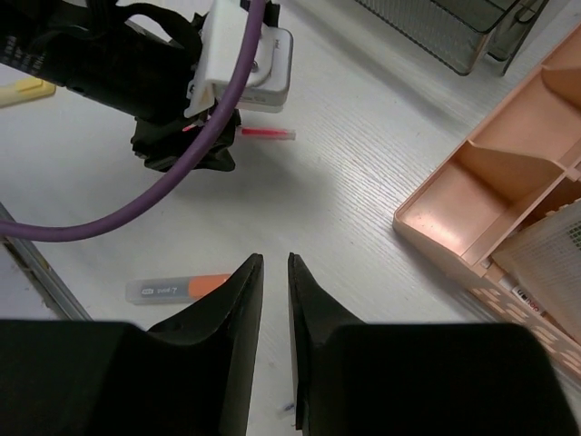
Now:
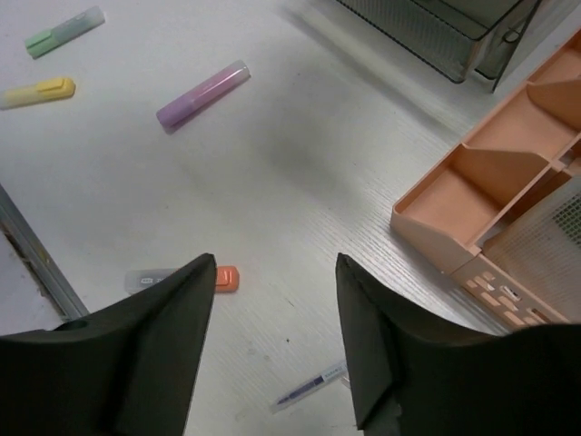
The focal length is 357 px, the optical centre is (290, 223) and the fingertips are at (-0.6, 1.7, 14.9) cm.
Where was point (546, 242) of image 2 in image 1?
[559, 255]
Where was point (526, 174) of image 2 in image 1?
[539, 176]
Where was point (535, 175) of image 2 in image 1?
[549, 183]
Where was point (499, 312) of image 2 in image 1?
[507, 318]
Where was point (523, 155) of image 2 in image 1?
[534, 160]
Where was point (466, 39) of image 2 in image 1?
[473, 32]
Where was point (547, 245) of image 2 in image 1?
[560, 257]
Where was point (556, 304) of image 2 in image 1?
[567, 311]
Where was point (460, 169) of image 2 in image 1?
[467, 164]
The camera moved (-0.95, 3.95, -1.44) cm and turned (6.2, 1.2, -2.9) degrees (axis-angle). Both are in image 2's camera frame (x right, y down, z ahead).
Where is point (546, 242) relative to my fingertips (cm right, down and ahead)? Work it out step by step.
Match in image 1: (559, 255)
Lens distortion: small
Corrected for the turn = (559, 255) rotated by (-6.2, -1.2, 2.9) degrees = (549, 307)
Parallax in y = 307 - 242 = 65 px
Pixels from centre = 307 - 223 = 84 px
Depth = (focal length · move down - pixels from centre · move ahead) / parallax = (357 · 3.95 - 84 · (-1.44)) / 65 = (1410.15 - (-120.96)) / 65 = 1531.11 / 65 = 23.6 cm
Right of the camera ≈ 17.2 cm
Down from the camera ≈ 1.3 cm
Offset = (right, down, depth) - fingertips = (17.2, 1.3, 23.6) - (-0.6, 1.7, 14.9) = (17.8, -0.4, 8.7) cm
Would the fingertips close on that exact spot? no
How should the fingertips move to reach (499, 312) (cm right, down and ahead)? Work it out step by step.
Match in image 1: (507, 318)
Lens distortion: small
Corrected for the turn = (507, 318) rotated by (-6.2, -1.2, 2.9) degrees = (499, 370)
Parallax in y = 370 - 312 = 58 px
Pixels from centre = 370 - 223 = 147 px
Depth = (focal length · move down - pixels from centre · move ahead) / parallax = (357 · 3.95 - 147 · (-1.44)) / 58 = (1410.15 - (-211.68)) / 58 = 1621.83 / 58 = 28.0 cm
Right of the camera ≈ 16.7 cm
Down from the camera ≈ 7.1 cm
Offset = (right, down, depth) - fingertips = (16.7, 7.1, 28.0) - (-0.6, 1.7, 14.9) = (17.3, 5.4, 13.1) cm
Would the fingertips close on that exact spot? no
